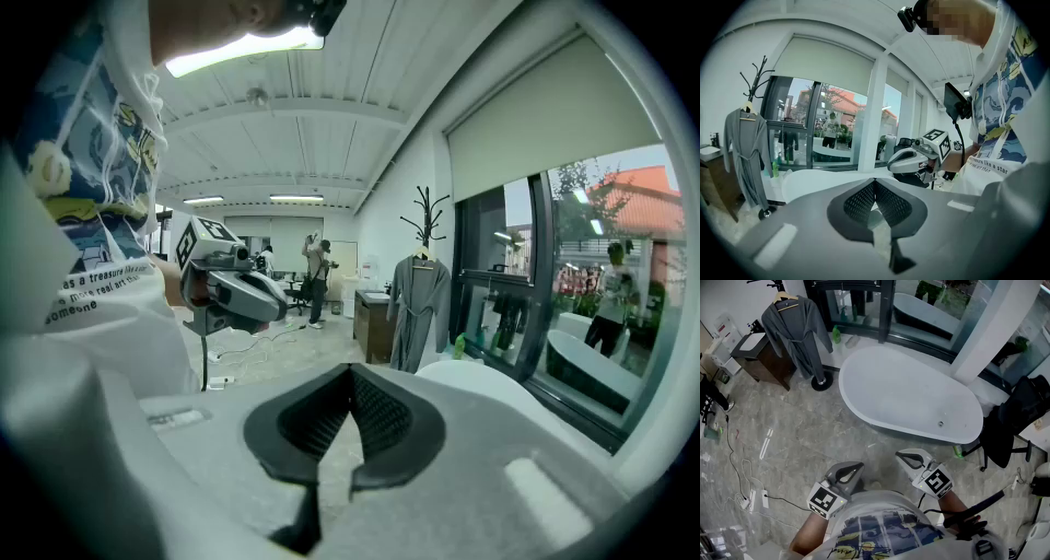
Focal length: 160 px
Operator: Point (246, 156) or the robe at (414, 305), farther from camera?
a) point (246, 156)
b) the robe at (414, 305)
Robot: a
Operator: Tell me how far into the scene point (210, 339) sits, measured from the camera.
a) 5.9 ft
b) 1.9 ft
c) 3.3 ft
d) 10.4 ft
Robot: a
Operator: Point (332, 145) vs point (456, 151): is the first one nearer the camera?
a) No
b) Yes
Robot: a
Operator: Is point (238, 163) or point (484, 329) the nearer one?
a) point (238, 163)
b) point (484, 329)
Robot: b
